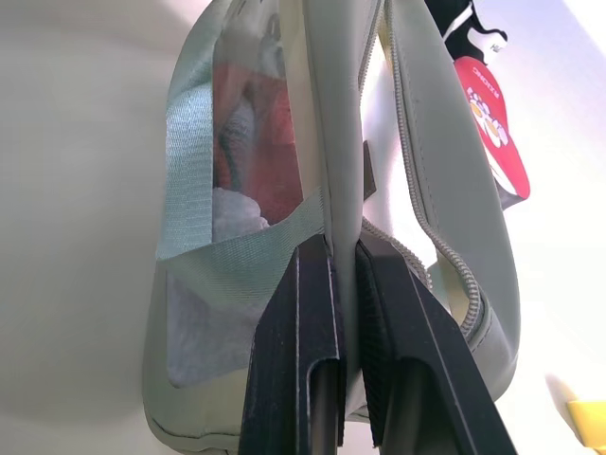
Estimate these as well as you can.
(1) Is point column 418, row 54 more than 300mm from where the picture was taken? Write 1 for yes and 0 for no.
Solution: 0
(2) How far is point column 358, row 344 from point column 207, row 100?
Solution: Looks like 140mm.
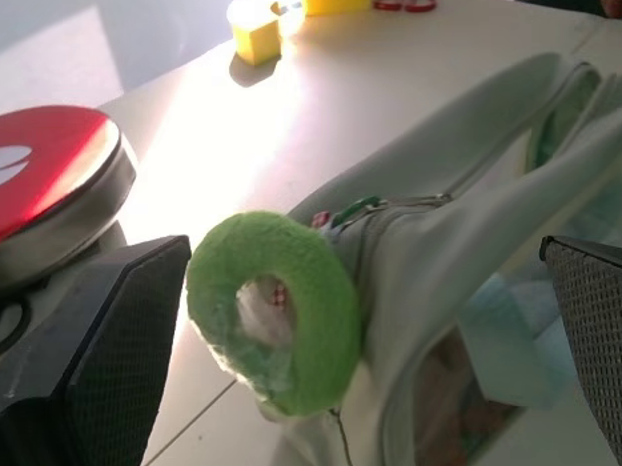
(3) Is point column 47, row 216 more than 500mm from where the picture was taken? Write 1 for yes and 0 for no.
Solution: 0
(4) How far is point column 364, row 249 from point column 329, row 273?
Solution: Looks like 18mm.
